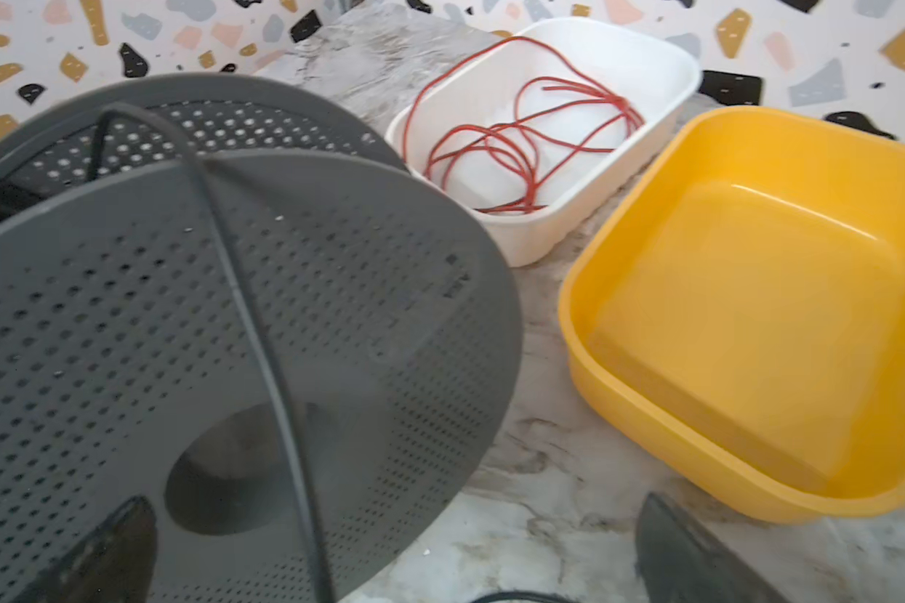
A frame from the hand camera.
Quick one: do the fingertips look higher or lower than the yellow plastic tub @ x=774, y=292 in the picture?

lower

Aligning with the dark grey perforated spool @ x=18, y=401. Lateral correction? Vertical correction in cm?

8.0 left; 1.1 up

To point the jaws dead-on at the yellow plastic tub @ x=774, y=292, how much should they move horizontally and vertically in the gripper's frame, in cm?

25.2 right; 8.7 down

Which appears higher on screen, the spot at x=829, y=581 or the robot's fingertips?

the robot's fingertips

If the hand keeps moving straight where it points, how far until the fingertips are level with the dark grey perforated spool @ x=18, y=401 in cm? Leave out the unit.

1.9

